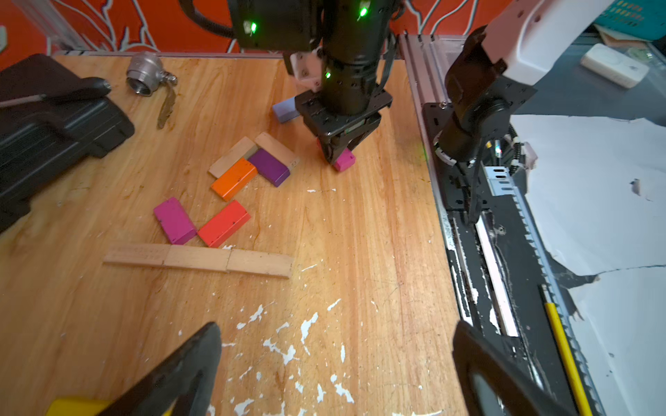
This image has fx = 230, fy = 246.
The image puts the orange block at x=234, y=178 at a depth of 34 cm.
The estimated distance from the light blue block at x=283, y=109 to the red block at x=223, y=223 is 21 cm.
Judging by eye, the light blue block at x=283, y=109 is 40 cm from the camera.
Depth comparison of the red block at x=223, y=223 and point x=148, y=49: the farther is point x=148, y=49.
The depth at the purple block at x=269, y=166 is 35 cm.
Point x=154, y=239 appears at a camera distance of 31 cm.
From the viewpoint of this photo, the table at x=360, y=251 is 31 cm away.
